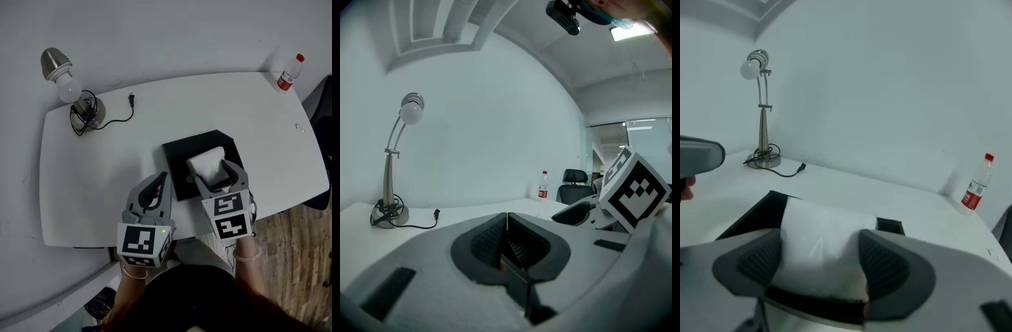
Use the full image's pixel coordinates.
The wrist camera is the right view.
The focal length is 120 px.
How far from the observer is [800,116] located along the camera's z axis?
512 millimetres

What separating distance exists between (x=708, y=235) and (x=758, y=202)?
0.164 meters

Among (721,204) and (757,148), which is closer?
(721,204)

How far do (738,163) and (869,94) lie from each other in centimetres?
61.6

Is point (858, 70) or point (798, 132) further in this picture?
point (798, 132)

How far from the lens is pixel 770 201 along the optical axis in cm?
15.7

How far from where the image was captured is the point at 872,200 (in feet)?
1.221

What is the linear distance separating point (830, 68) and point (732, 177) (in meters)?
0.569

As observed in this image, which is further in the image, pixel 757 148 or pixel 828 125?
pixel 757 148

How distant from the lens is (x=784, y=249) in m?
0.078

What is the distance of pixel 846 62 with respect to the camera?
0.412 metres

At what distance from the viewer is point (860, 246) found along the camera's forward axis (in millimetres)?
87

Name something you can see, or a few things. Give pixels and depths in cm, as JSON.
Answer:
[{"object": "container", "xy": [748, 217], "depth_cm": 11.4}, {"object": "tissue", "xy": [818, 239], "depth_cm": 8.4}]

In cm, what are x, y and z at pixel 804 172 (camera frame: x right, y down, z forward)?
(-16.0, 2.5, 45.6)

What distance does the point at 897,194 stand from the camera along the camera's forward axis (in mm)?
430

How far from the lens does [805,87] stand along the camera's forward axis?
0.469 meters

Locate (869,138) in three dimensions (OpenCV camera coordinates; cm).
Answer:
(9.4, -10.8, 48.6)

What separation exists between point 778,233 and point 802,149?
0.521 meters
